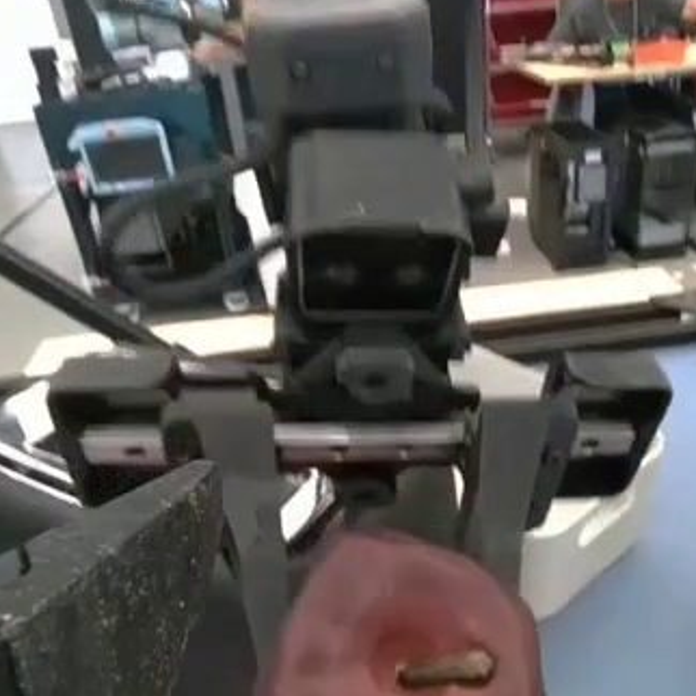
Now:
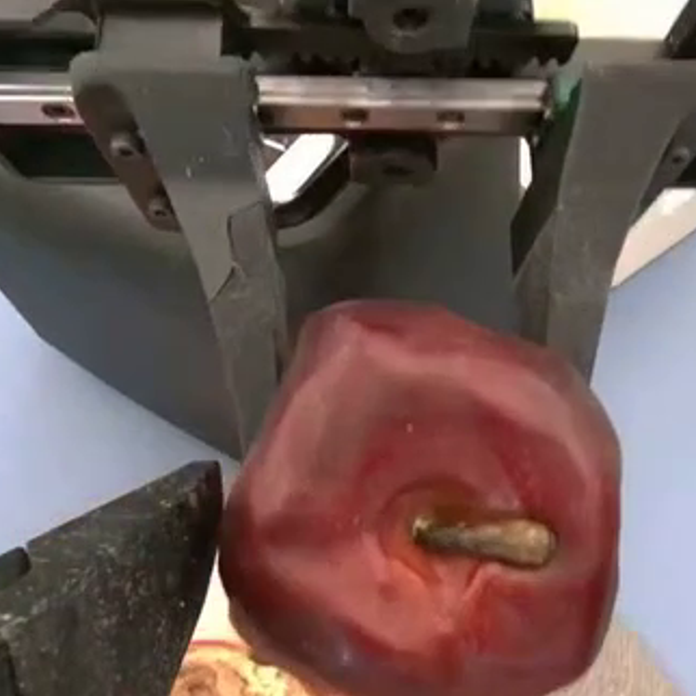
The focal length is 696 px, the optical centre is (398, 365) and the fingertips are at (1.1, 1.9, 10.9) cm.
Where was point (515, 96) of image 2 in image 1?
[445, 432]
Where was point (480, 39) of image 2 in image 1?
[419, 396]
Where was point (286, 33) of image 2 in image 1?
[296, 396]
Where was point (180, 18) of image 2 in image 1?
[228, 388]
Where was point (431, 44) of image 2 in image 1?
[387, 397]
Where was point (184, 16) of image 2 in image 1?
[231, 387]
